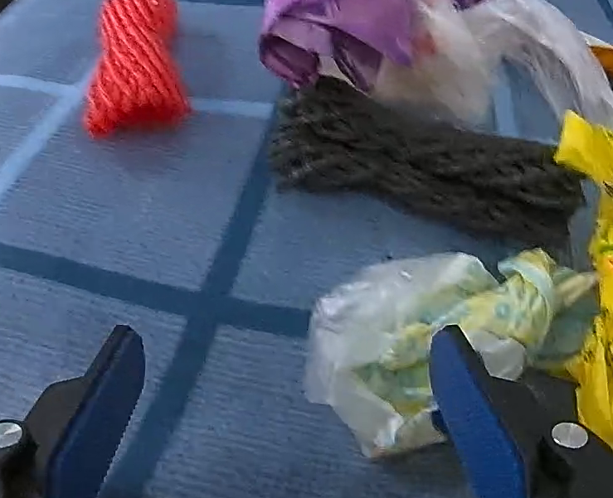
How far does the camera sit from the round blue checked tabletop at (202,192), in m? 0.197 m
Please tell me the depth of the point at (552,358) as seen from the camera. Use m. 0.132 m
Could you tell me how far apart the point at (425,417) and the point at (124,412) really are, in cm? 7.3 cm
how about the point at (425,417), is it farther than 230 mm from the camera no
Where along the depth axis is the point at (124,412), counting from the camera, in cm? 10.0 cm
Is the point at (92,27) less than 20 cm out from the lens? no
